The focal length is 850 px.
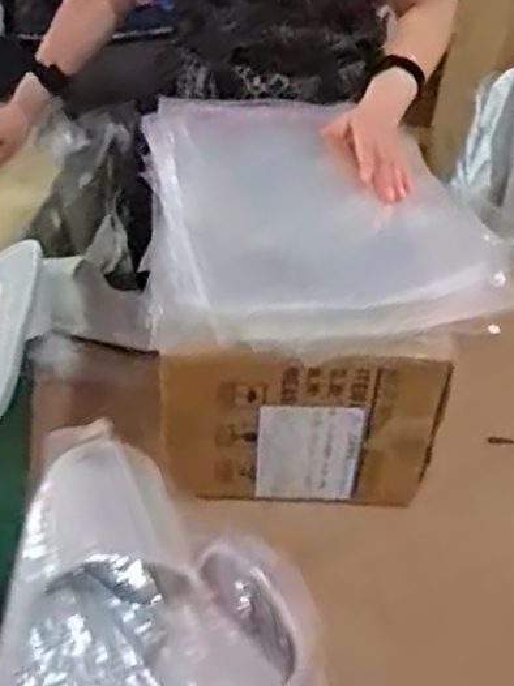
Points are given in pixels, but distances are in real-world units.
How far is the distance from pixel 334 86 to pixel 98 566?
788 mm

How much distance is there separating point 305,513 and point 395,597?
0.156m

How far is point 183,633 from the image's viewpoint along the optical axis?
0.560m

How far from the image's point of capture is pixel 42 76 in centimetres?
122.2

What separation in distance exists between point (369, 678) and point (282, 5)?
2.794 feet

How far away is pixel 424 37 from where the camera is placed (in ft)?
3.617

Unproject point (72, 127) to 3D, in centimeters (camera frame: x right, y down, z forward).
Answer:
(-27.5, -32.2, 125.9)

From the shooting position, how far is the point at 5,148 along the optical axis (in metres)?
1.258

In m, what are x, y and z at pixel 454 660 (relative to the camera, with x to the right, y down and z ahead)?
(0.240, 0.383, 1.058)

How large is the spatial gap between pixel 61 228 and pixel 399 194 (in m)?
0.591

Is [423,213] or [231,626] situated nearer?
[231,626]

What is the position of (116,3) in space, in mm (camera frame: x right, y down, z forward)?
(-194, -469, 1157)

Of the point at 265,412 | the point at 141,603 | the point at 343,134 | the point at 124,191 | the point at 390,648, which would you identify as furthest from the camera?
the point at 124,191

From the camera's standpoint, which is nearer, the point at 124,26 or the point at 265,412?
the point at 265,412

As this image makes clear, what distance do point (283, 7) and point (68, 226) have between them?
0.478m

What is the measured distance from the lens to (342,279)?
0.820m

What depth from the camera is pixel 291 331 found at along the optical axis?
789 mm

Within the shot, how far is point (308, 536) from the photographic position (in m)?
1.156

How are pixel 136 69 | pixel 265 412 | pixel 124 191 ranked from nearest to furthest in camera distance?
1. pixel 265 412
2. pixel 136 69
3. pixel 124 191

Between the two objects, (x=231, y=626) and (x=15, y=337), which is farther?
(x=15, y=337)

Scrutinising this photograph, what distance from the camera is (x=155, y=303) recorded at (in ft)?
2.630

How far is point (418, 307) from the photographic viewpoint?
2.592 feet

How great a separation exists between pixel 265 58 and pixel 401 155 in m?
0.263
